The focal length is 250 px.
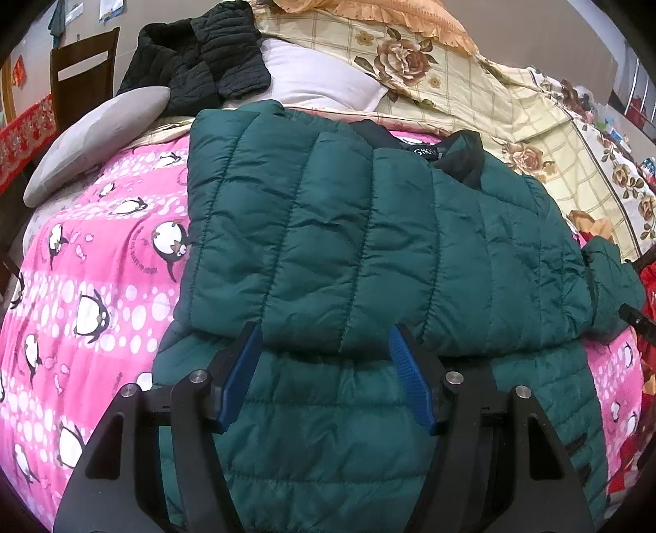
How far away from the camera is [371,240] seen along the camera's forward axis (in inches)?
5.68

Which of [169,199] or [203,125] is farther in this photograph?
[169,199]

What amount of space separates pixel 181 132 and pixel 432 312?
1.557ft

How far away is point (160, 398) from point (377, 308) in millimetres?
116

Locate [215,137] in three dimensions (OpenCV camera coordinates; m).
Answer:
(-0.077, -0.093, 0.150)

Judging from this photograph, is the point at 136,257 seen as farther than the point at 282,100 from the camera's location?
No

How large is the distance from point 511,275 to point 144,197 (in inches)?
15.53

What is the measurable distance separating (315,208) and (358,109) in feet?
1.734

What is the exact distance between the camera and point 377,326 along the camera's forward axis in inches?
5.43

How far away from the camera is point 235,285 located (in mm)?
136

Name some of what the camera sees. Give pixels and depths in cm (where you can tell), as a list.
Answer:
- dark green quilted puffer jacket (369, 254): 14.3 cm
- floral cream quilt (512, 119): 63.7 cm
- wooden chair (81, 78)
- grey pillow (94, 135)
- white pillow (319, 78): 48.5 cm
- pink penguin blanket (94, 287)

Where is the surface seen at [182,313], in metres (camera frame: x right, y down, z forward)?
(-0.091, 0.029, 0.142)

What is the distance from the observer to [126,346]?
15.6 centimetres

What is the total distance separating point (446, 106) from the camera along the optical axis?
0.618 meters

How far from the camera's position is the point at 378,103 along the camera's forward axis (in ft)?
1.926

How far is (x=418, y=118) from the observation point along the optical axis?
2.111 feet

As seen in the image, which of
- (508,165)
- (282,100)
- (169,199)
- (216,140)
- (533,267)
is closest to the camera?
(216,140)

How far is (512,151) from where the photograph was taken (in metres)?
0.661
